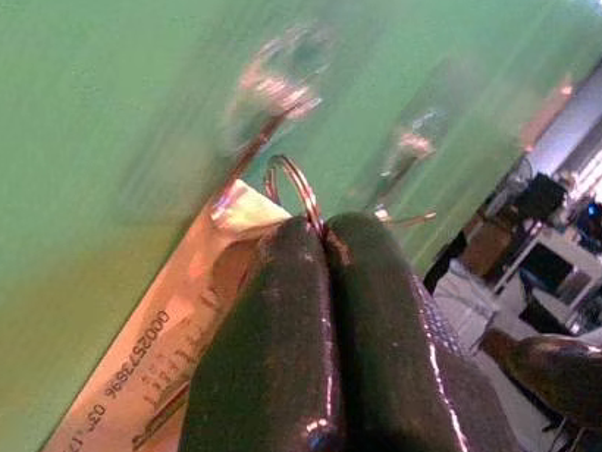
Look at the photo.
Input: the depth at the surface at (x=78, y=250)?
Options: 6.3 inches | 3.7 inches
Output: 3.7 inches
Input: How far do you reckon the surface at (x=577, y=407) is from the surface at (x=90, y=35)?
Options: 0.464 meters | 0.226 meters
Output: 0.226 meters
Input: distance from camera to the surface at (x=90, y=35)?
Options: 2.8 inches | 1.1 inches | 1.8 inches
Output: 2.8 inches
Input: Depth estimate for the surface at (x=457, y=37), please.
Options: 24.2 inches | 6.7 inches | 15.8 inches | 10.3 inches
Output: 6.7 inches
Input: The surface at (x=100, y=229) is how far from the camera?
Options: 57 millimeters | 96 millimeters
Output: 96 millimeters
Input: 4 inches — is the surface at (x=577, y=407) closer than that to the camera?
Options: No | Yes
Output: No
